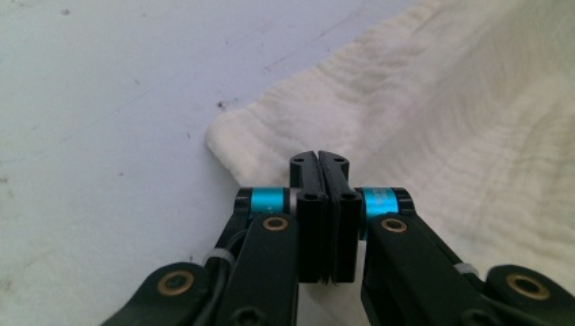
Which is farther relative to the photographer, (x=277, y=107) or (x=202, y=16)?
(x=202, y=16)

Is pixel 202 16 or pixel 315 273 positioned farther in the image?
pixel 202 16

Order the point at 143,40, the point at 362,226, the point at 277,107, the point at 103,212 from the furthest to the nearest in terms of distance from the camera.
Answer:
the point at 143,40
the point at 277,107
the point at 103,212
the point at 362,226

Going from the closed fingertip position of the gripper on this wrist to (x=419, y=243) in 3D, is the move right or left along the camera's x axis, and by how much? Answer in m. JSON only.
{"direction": "right", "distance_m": 0.020}

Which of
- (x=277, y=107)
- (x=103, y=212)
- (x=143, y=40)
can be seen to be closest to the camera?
(x=103, y=212)

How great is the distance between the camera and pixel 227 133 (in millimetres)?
157

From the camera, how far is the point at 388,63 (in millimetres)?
174

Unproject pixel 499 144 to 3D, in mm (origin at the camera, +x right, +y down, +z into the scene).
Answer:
(118, -10, 163)

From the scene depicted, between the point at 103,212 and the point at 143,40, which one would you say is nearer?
the point at 103,212

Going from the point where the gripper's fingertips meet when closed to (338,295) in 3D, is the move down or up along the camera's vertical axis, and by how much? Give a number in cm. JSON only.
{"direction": "down", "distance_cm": 3.8}

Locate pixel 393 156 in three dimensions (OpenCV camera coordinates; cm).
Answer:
(5.2, -0.3, 14.3)

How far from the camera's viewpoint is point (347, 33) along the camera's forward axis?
215mm

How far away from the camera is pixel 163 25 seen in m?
0.21

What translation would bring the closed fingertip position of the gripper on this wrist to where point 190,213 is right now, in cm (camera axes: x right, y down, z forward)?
(-5.6, 1.7, 2.6)

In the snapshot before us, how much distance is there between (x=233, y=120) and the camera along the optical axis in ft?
0.54

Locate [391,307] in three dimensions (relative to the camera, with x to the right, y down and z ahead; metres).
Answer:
(0.024, 0.034, 0.068)

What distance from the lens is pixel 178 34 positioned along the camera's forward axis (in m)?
0.21

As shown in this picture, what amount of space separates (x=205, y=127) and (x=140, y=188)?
4.7 cm

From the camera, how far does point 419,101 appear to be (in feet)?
0.50

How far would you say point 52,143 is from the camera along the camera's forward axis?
0.516 ft

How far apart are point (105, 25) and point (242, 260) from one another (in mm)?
230

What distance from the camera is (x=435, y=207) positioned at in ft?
0.43

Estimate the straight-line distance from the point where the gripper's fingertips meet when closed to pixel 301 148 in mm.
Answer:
35

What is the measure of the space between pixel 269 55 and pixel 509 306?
18.5 cm

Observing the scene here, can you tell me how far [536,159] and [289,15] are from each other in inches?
7.27

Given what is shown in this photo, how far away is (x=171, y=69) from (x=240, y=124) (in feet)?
0.22

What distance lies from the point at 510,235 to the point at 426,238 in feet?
0.26
